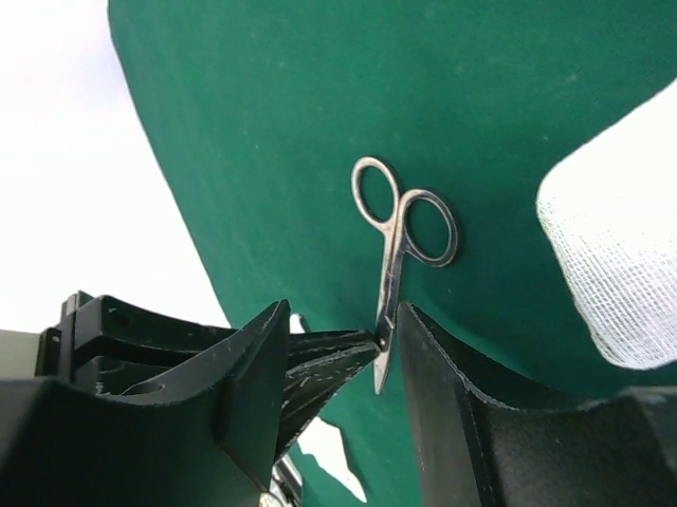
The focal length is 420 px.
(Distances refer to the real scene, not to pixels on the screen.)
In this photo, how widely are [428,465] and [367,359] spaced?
10.3cm

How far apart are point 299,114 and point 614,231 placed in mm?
131

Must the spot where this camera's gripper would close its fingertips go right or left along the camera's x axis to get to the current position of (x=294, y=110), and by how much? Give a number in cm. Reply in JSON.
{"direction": "left", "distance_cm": 2.1}

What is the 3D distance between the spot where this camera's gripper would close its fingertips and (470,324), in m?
0.044

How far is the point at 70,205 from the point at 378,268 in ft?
1.461

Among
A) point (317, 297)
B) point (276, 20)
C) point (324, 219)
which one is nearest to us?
point (276, 20)

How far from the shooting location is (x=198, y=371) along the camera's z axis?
8.4cm

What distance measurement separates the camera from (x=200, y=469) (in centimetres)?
6.2

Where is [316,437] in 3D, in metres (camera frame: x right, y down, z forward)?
(-0.026, 0.151, 0.351)

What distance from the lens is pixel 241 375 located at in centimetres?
8.2

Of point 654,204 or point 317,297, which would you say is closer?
point 654,204

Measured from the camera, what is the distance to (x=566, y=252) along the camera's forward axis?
95 millimetres

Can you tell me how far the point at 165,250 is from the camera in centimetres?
55.5

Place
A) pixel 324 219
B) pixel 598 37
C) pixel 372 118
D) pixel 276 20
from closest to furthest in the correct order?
pixel 598 37 → pixel 372 118 → pixel 276 20 → pixel 324 219

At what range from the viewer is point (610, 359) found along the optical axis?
88 millimetres

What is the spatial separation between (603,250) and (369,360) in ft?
0.427

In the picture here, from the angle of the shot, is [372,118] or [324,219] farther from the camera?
[324,219]

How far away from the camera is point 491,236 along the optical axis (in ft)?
0.391

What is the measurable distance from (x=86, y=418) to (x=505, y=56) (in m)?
0.103

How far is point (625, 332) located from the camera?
0.088m

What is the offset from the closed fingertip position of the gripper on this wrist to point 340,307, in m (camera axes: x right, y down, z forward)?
(-0.002, 0.007, 0.072)

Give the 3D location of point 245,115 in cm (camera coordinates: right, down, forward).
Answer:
(-5.4, -7.7, 22.1)

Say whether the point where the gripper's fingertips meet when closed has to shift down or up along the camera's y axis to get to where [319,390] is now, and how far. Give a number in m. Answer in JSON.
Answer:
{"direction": "down", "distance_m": 0.043}

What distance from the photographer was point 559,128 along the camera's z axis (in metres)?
0.091

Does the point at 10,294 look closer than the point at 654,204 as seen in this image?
No

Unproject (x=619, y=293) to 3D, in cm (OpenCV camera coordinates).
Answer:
(5.9, 0.7, 9.0)

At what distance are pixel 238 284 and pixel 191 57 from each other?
191mm
